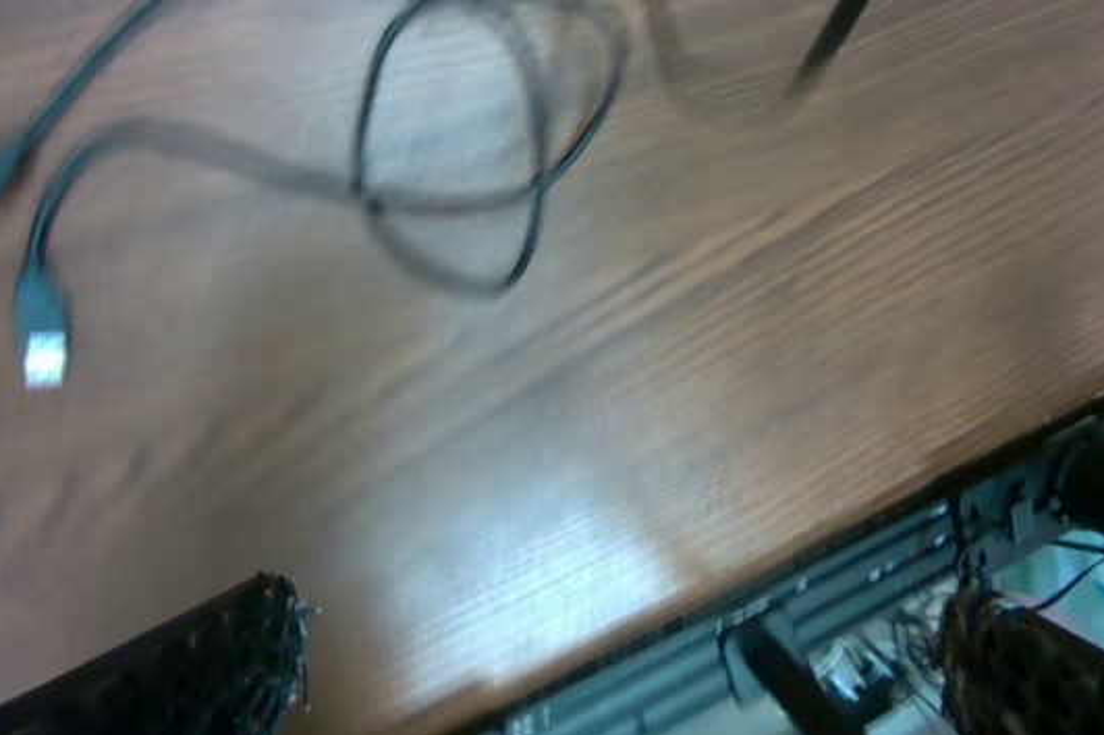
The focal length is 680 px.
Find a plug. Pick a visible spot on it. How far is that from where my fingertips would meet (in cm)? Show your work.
Where the fingertips would meet: at (622, 613), depth ≈ 9.5 cm
Plug: at (38, 300), depth ≈ 27.5 cm
Forward = object depth − fingertip depth = 27.5 − 9.5 = 18.0 cm
Right of the fingertips ≈ -24.3 cm
Down from the fingertips ≈ -6.4 cm
Straight-line distance = √(forward² + right² + down²) = √(18.0² + (-24.3)² + (-6.4)²) = 30.9 cm
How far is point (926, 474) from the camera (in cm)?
44.2
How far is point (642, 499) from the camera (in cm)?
38.1
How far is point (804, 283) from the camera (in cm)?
38.7
